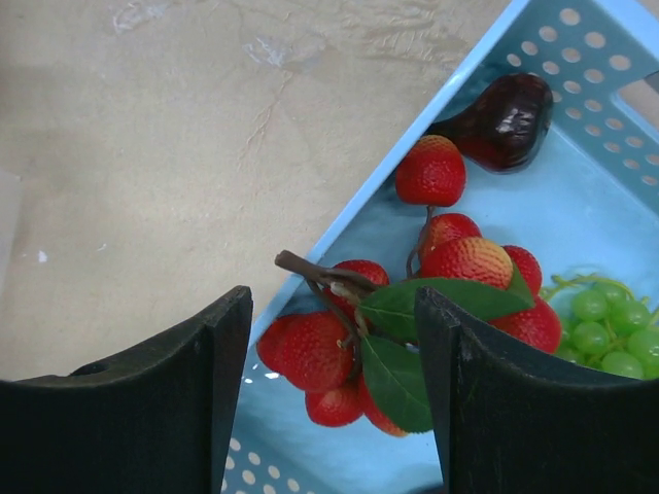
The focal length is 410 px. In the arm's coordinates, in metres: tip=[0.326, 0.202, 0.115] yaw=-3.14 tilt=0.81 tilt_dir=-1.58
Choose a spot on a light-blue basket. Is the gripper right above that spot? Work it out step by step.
Light-blue basket: pixel (582, 208)
Where the gripper would land: (333, 290)
Gap right in the picture ≈ 0.153 m
Gap up in the picture ≈ 0.035 m
Picture right, in the arm's axes = (cos(yaw), sin(yaw)) = (cos(-3.14), sin(-3.14)) = (-1.000, -0.002)
Picture up, in the arm's axes = (-sin(yaw), cos(yaw)) = (0.002, -1.000)
Move = gap right · picture right + gap up · picture up = 0.153 · (-1.000, -0.002) + 0.035 · (0.002, -1.000) = (-0.153, -0.035) m
New position = tip + move = (0.326, 0.202) + (-0.153, -0.035) = (0.173, 0.167) m
Length of the move = √((-0.153)² + (-0.035)²) = 0.157 m
Lined up (within 0.02 m)? 0.157 ≥ 0.02, so no
